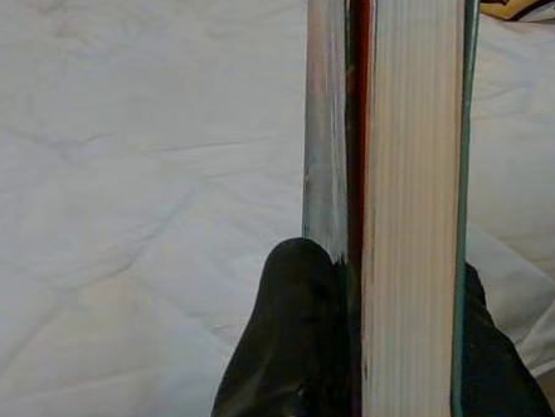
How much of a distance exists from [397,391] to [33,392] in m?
0.28

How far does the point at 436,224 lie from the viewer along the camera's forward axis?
6.0 centimetres

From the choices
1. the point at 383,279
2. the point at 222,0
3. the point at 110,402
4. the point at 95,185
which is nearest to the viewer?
the point at 383,279

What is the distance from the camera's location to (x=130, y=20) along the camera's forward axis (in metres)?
0.53

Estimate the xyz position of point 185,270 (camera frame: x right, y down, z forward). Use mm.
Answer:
(-55, 37, 309)

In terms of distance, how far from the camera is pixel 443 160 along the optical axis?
60mm

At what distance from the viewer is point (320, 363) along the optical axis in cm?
6.3

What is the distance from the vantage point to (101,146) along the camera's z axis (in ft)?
1.27

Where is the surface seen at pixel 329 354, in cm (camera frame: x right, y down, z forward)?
(0.7, 1.9, 6.5)

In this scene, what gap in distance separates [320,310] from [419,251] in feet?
0.06

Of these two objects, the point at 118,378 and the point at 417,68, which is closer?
the point at 417,68

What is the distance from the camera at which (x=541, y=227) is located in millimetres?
328

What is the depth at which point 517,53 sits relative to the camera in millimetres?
400

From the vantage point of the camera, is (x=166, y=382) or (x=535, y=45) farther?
(x=535, y=45)

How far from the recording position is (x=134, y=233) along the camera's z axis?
0.33 metres

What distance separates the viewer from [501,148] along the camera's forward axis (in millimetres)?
345

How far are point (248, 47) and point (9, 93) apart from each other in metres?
0.21

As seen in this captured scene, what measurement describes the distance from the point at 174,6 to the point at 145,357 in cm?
38.2

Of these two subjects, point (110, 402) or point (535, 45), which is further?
point (535, 45)

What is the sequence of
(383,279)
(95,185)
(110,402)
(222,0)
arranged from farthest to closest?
(222,0) → (95,185) → (110,402) → (383,279)

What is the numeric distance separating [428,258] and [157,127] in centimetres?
36.0

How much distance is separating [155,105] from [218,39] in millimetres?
104

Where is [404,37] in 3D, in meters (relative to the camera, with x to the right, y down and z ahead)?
(0.015, -0.021, 0.061)
